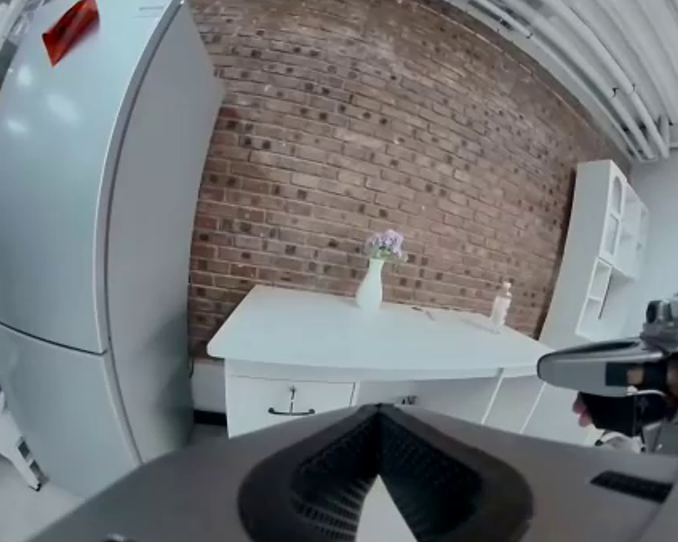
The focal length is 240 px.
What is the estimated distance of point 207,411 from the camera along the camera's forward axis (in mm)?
1044

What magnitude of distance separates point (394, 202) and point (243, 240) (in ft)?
2.234

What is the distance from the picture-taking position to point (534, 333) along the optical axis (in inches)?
54.29

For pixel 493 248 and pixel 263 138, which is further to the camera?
pixel 493 248

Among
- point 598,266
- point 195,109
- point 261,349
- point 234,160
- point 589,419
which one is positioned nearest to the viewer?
point 589,419

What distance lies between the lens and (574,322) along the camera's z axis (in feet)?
3.509

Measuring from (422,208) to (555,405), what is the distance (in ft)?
5.030

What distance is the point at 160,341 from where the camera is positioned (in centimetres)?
72.4

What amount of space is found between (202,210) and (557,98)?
234.3 centimetres

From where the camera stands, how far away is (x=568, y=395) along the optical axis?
0.979m

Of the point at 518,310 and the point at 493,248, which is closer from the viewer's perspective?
the point at 493,248

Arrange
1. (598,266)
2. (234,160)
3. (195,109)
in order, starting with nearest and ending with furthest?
(195,109)
(234,160)
(598,266)

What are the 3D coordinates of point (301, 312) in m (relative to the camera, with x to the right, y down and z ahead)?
(-0.125, 0.135, 0.791)

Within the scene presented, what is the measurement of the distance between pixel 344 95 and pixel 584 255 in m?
1.684

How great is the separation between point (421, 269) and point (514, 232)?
0.670 m

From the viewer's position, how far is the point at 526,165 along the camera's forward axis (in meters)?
1.157

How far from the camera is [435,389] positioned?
1.014m

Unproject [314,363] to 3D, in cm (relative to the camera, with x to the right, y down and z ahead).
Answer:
(-5.5, 19.2, 48.5)

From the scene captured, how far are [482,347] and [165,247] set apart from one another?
3.587 ft

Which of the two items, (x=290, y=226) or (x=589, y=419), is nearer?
(x=589, y=419)

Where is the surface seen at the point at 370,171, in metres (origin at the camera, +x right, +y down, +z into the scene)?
(0.131, -0.446, 1.043)

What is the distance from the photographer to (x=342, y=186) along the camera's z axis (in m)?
1.036

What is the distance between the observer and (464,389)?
829 millimetres
